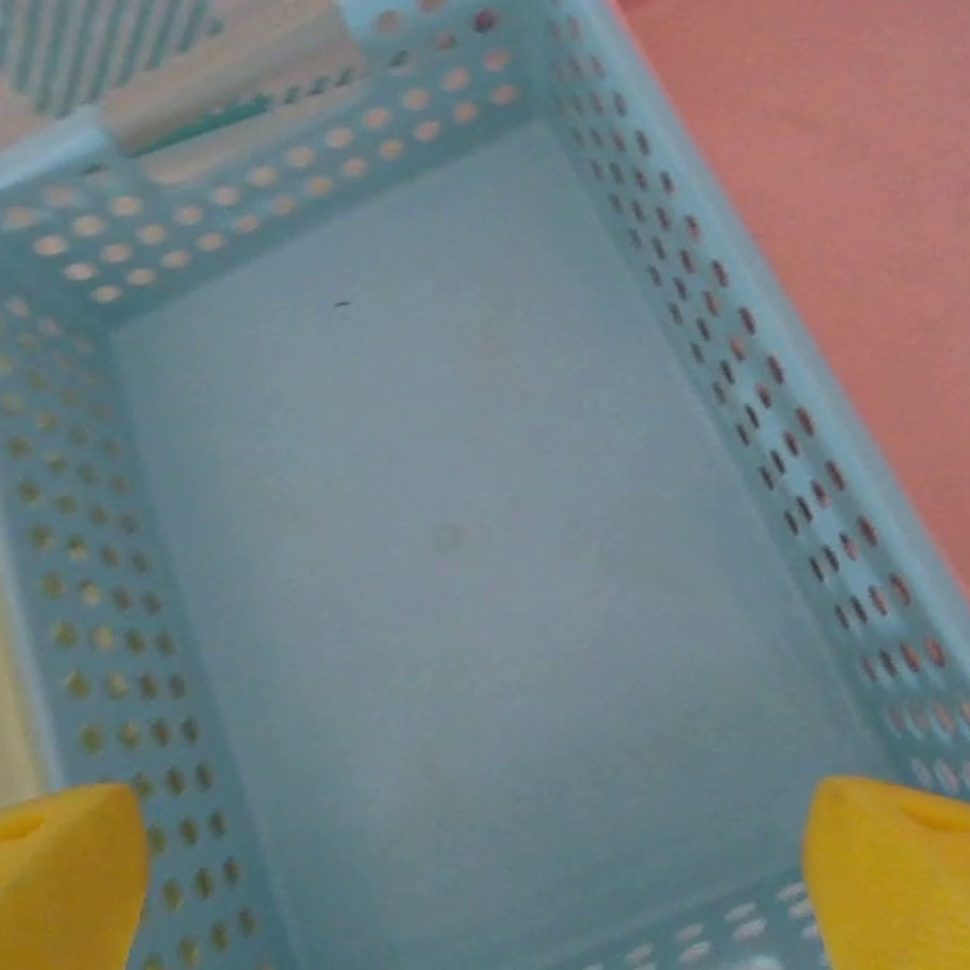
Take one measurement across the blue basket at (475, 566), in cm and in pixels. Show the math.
Real size ≈ 21.1 cm
Edge pixels: (59, 782), (821, 358)
Size in the image = √((821 − 59)² + (782 − 358)²) = 872 px
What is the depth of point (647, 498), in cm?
27.2
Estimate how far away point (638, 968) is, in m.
0.211
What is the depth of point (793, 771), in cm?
24.5
